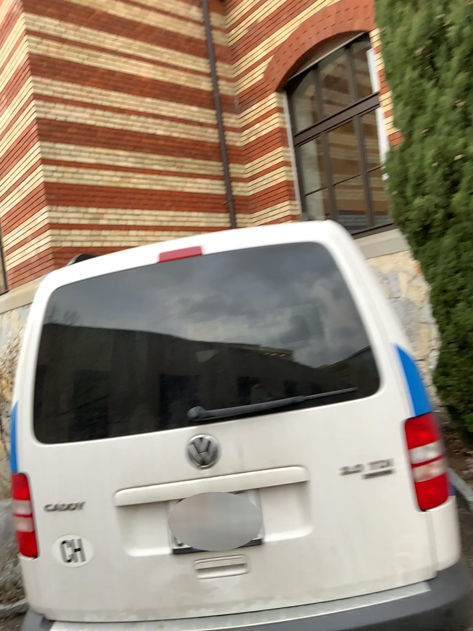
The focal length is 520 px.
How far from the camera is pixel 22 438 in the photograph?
190 cm

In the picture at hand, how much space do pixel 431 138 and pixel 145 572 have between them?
3.38 m

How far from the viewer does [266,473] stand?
66.3 inches

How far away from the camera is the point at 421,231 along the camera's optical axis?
13.2 feet

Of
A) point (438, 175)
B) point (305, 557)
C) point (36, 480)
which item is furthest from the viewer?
point (438, 175)

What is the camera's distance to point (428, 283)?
3977 millimetres

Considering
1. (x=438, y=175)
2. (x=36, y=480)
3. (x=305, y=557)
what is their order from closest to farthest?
1. (x=305, y=557)
2. (x=36, y=480)
3. (x=438, y=175)

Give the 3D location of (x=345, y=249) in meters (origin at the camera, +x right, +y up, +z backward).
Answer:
(0.39, 0.21, -1.88)

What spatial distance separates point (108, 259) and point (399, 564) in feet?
4.80

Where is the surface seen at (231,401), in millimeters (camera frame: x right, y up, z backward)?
(-13, -307, -1723)

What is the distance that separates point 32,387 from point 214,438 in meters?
0.71

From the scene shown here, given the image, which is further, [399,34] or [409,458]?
[399,34]

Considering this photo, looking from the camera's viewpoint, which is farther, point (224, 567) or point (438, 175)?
point (438, 175)

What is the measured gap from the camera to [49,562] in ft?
6.00

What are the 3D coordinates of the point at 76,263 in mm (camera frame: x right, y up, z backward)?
(-608, 172, -2000)

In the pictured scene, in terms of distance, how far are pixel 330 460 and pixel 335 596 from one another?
0.44 meters

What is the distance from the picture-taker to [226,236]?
1.92 metres

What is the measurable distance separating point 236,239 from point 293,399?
0.61m

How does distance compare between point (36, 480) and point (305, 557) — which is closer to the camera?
point (305, 557)

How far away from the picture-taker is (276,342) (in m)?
1.77

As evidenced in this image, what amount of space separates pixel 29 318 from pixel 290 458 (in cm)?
109

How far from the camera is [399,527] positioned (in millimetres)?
1698

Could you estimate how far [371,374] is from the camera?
1.74 metres
